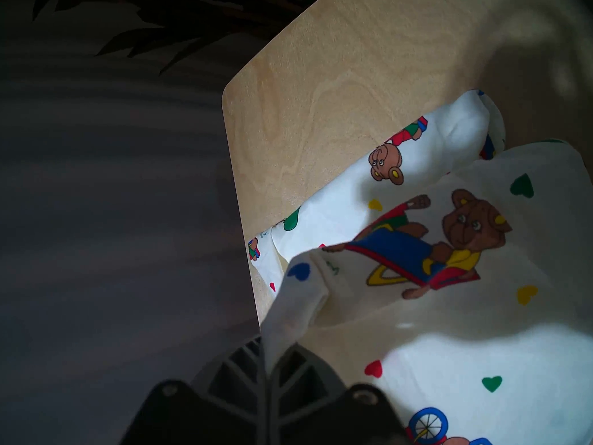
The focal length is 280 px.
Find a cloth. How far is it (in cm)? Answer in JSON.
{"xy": [465, 131], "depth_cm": 11.5}
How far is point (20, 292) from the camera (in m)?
0.543
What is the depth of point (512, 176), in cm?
10.5
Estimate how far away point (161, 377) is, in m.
0.738
